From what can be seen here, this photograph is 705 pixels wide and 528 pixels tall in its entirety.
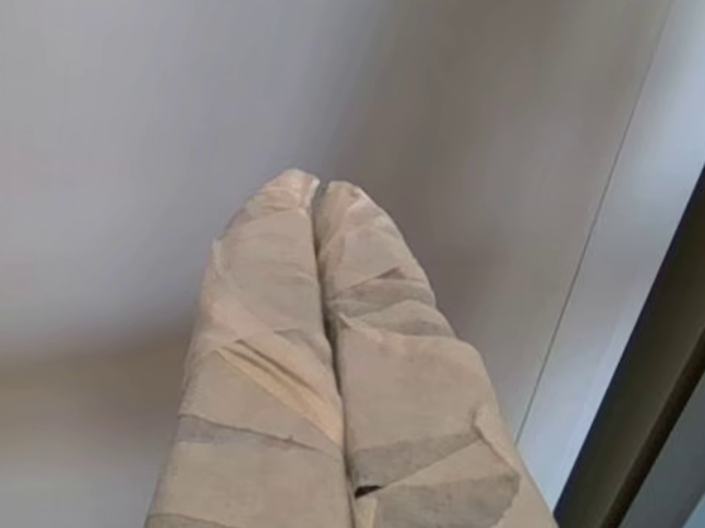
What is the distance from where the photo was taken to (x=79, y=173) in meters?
0.434

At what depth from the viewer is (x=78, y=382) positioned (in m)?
0.531

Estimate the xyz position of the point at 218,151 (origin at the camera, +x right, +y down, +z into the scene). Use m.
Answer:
(-0.065, -0.054, 0.457)

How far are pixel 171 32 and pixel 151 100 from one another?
0.034m

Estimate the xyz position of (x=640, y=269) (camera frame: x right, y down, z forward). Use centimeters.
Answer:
(18.2, 0.3, 66.5)

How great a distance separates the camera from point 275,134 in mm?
464

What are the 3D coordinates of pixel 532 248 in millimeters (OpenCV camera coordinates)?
(103, -10, 603)

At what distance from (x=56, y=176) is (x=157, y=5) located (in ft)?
0.306

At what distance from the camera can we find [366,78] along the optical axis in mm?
462

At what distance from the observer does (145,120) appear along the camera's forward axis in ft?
1.406

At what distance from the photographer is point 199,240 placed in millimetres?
491

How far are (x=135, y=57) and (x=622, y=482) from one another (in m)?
0.601

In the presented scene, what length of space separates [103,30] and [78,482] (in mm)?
318

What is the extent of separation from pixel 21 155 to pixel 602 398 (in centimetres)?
55.7

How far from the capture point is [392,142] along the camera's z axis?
19.56 inches

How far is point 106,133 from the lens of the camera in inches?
16.75

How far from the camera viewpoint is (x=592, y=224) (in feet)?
2.000

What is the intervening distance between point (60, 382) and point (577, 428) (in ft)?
1.413
